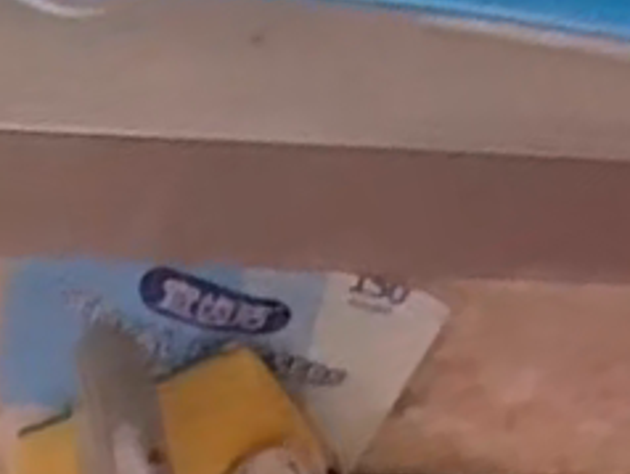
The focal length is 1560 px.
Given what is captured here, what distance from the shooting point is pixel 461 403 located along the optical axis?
1.951ft

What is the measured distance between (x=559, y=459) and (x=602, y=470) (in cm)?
1.8

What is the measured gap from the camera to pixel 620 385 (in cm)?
58.1

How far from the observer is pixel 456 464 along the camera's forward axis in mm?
620

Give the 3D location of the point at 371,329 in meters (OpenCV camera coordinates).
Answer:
(0.019, 0.031, 0.527)

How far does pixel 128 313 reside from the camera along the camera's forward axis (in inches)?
20.42

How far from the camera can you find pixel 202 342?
0.519m

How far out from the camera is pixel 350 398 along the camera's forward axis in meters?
0.541

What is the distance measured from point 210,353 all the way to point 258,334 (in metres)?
0.019

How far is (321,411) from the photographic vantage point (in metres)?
0.543

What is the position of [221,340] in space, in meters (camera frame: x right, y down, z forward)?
(-0.031, 0.034, 0.520)

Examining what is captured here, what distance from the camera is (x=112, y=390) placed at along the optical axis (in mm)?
367

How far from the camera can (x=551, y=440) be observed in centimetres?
60.7

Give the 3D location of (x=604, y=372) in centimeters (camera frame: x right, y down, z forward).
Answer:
(10.7, 5.0, 57.7)
